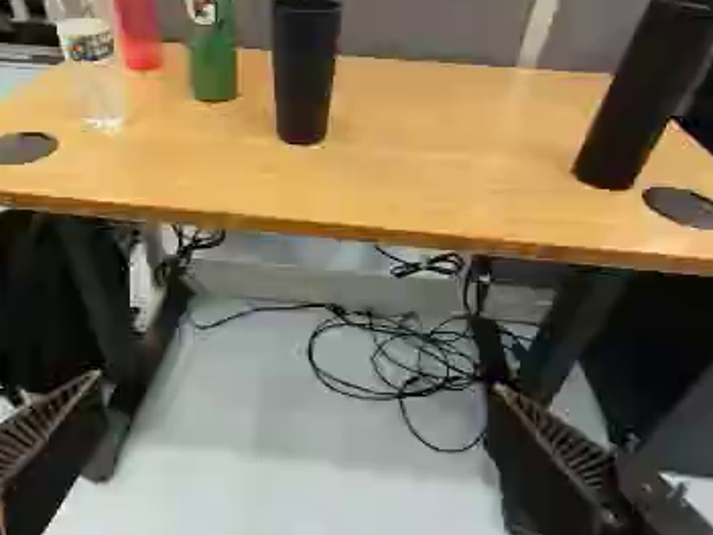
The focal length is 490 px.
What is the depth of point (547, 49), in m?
0.940
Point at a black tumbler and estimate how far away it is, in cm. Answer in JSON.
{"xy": [305, 19], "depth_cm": 54.5}
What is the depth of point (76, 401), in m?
0.160
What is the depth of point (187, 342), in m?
1.305
